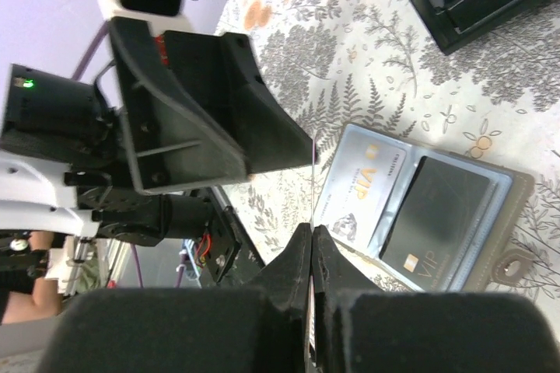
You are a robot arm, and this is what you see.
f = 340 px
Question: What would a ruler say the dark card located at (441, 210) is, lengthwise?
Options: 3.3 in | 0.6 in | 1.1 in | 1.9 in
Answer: 3.3 in

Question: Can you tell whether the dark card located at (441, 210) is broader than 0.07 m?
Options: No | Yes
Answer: No

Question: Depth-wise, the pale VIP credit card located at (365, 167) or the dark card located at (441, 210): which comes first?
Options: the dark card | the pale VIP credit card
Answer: the dark card

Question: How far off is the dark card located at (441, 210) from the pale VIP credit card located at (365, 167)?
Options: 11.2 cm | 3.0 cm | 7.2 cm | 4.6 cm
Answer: 7.2 cm

